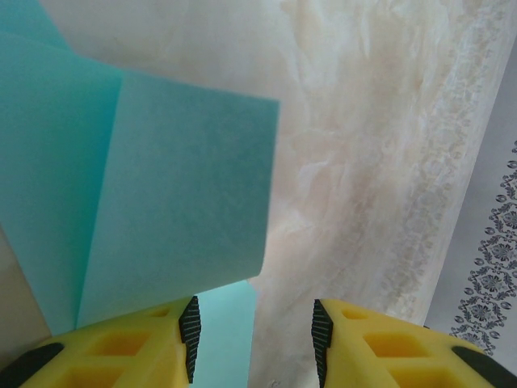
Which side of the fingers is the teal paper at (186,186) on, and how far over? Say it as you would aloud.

Seventeen millimetres to the left

